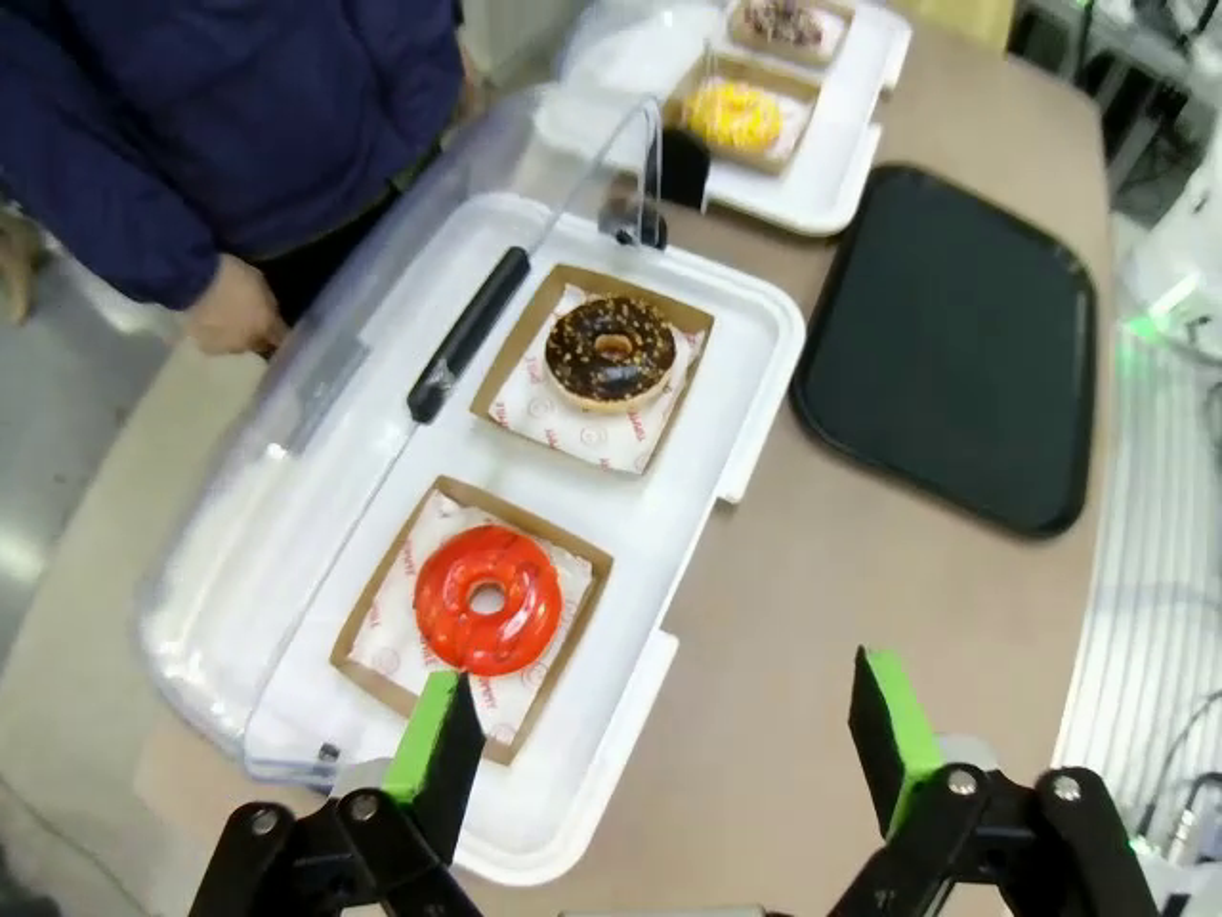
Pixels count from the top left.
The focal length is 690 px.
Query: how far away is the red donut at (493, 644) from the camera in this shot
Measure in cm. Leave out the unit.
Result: 39.2
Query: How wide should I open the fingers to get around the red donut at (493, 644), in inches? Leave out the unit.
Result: 3.5
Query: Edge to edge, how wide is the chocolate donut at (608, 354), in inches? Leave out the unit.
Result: 3.5
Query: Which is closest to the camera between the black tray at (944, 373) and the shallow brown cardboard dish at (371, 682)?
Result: shallow brown cardboard dish
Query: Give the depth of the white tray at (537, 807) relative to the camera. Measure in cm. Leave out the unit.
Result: 38.2
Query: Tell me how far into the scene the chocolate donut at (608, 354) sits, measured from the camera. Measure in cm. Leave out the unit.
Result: 48.9
